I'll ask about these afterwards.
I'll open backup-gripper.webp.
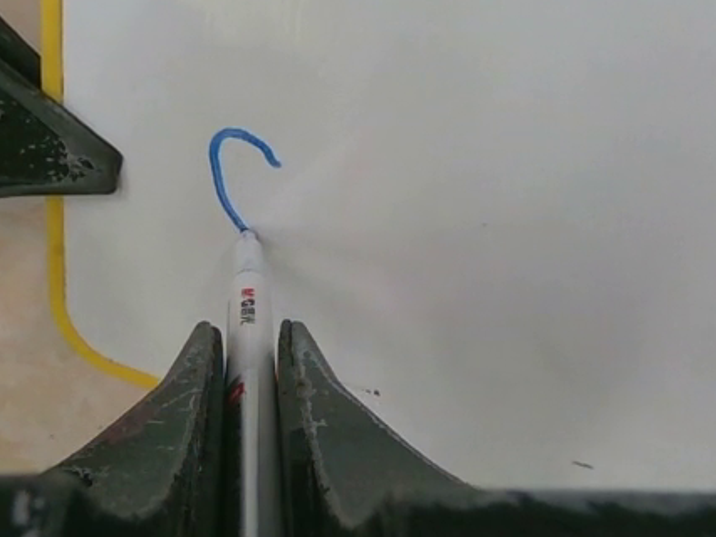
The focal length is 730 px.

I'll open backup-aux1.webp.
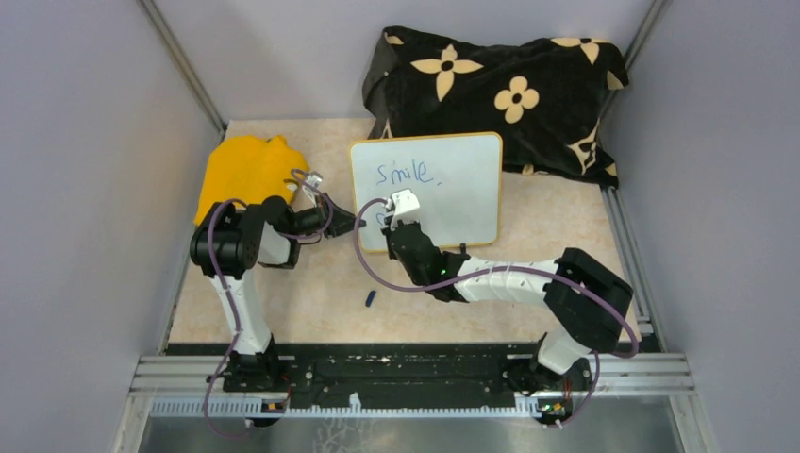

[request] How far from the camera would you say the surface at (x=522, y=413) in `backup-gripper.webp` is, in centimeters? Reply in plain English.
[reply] The camera is 23.0 centimeters from the surface at (x=522, y=413) in `backup-gripper.webp`.
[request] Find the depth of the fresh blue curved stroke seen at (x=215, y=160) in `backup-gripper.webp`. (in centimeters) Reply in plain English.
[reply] Estimated at 20.0 centimeters.
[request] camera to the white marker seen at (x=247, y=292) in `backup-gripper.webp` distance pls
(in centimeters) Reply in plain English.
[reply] About 16.5 centimeters from the camera.
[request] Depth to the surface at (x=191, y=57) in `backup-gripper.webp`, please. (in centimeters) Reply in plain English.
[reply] I'd say 18.4 centimeters.
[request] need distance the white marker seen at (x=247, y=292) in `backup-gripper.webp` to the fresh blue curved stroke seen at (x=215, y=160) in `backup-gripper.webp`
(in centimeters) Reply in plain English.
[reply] 5.2 centimeters
